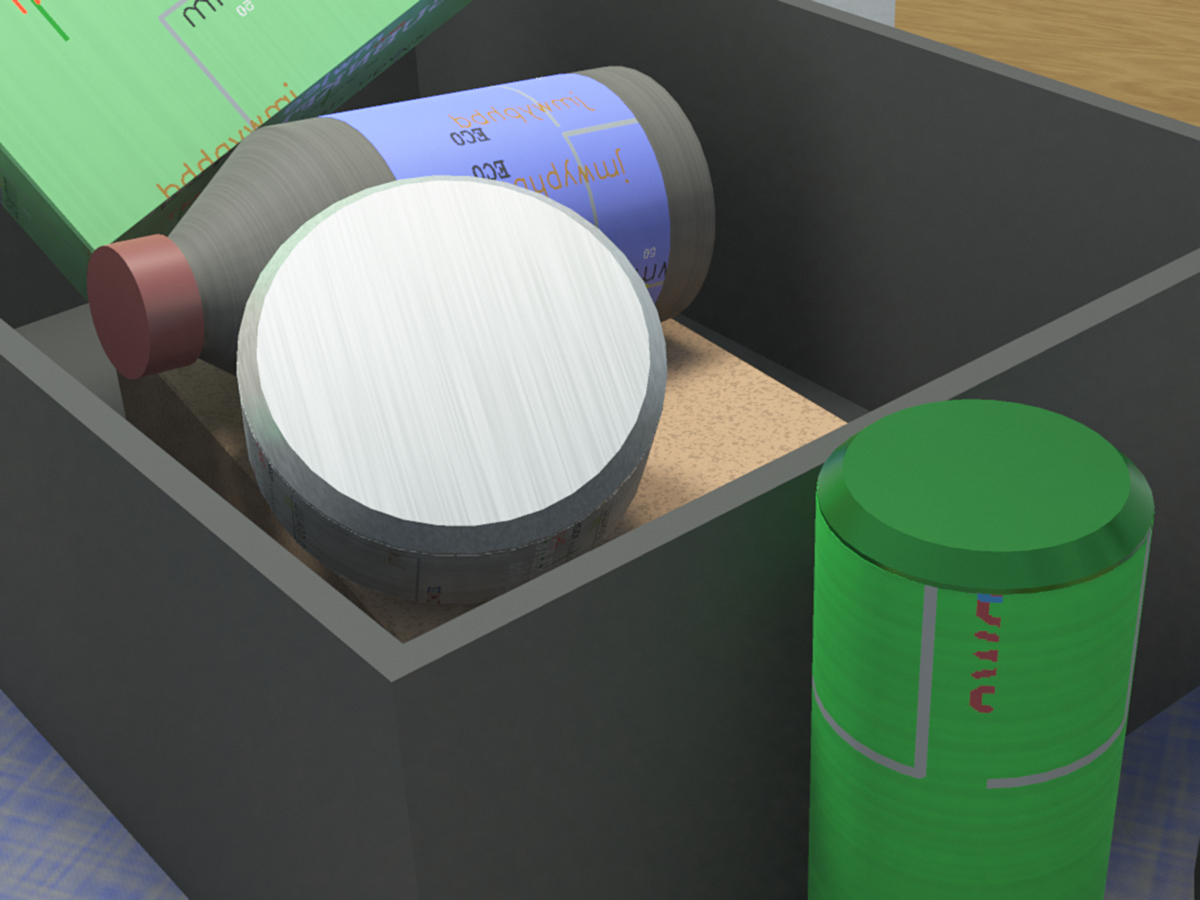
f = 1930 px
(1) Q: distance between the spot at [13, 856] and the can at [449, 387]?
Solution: 15.8 cm.
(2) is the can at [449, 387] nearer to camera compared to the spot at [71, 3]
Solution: Yes.
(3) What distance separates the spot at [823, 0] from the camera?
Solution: 354.9 cm.
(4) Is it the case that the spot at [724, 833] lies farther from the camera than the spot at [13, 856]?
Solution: No.
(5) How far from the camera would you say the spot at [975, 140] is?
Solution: 50.5 cm.
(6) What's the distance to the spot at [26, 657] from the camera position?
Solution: 45.5 cm.
